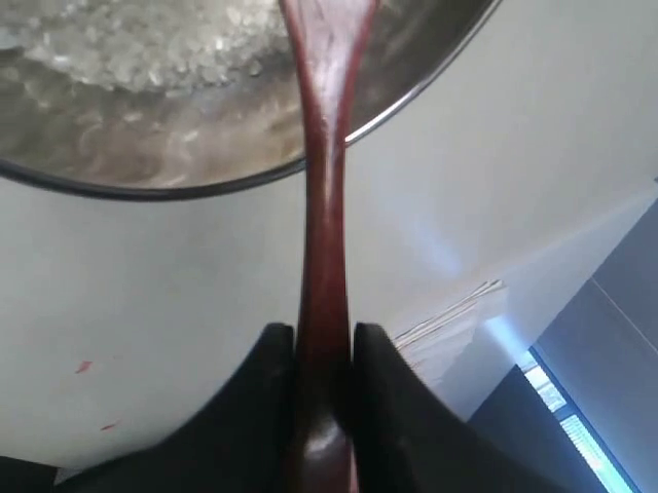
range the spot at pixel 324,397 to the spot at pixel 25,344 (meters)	0.207
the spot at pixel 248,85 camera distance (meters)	0.143
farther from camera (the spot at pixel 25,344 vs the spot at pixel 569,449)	spot at pixel 569,449
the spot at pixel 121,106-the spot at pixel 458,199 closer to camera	spot at pixel 121,106
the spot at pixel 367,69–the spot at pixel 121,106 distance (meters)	0.065
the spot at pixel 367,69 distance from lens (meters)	0.139
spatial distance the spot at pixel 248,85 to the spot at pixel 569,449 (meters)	2.212
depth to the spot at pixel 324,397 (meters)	0.103
